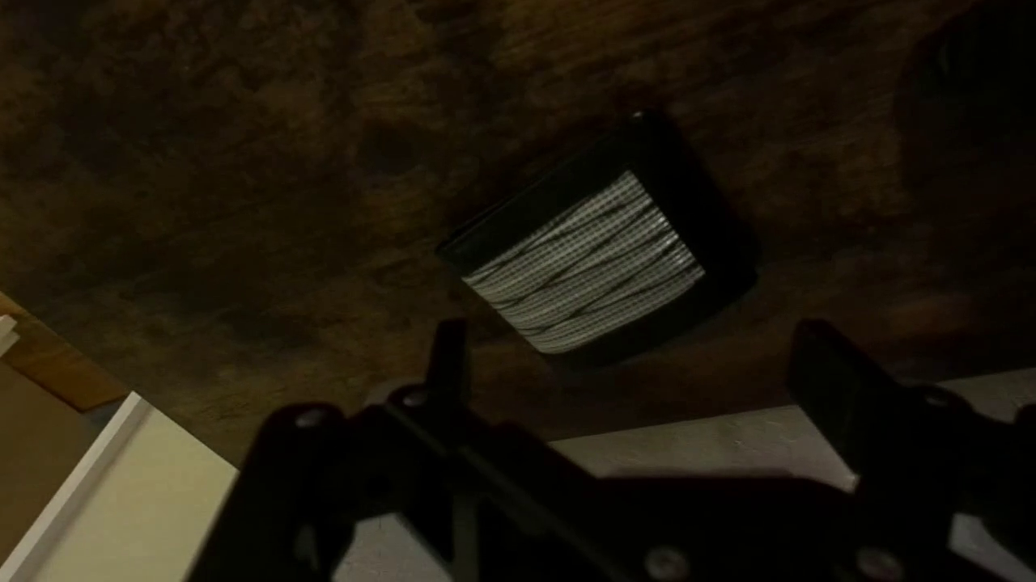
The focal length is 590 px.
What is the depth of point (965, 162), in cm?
22.5
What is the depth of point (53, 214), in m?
0.306
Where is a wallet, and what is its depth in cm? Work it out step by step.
Location: (585, 267)
Edges: (507, 322), (716, 186)
Size in the image = sqrt((716 - 507)^2 + (322 - 186)^2) = 249 px
True size ≈ 10.9 cm
Distance = focal length * true size / size in the image = 590 * 10.9 / 249 = 25.8 cm
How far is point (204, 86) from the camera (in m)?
0.245
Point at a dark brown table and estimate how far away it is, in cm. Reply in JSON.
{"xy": [243, 170], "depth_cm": 27.2}
